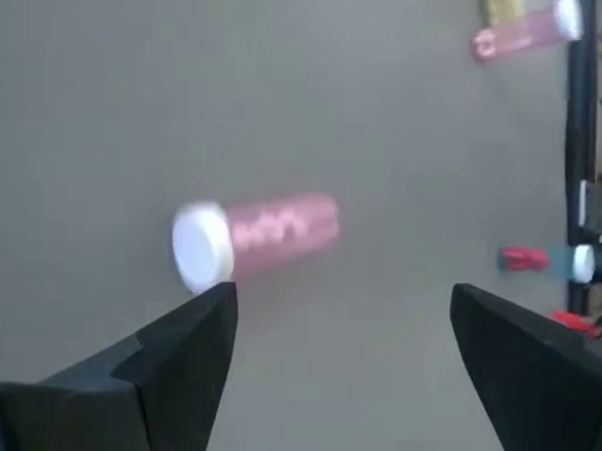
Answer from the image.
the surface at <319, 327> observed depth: 18.4 centimeters.
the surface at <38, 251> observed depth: 11.4 centimeters.
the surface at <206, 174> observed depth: 14.7 centimeters.
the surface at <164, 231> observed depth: 13.7 centimeters.
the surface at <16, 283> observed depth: 11.1 centimeters.
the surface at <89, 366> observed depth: 6.4 centimeters.
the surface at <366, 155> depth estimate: 20.3 centimeters.
